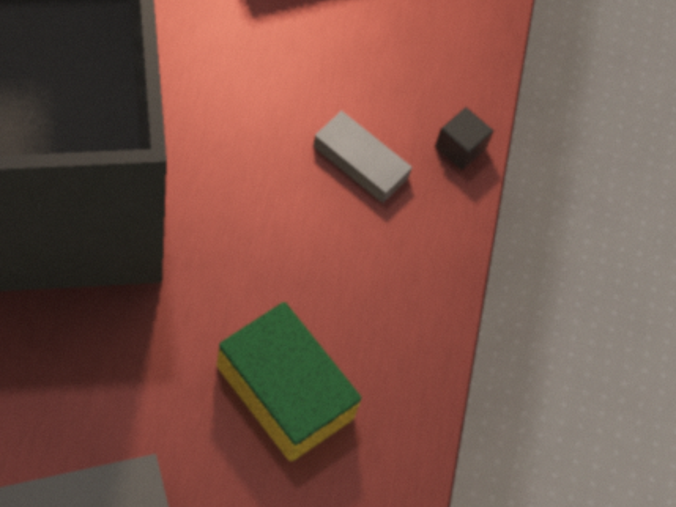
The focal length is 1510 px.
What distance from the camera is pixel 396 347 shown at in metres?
1.05

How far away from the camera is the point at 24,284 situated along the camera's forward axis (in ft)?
3.37

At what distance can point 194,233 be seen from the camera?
3.508 ft

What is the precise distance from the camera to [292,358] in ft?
3.26

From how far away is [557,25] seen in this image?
2088mm

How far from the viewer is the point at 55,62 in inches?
43.94

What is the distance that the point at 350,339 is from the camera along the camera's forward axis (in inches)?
41.24

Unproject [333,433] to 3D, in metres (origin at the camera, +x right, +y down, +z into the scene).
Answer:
(-0.003, 0.121, 1.015)

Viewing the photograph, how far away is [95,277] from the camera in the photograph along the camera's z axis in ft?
3.38

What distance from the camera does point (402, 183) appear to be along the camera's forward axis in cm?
110.7
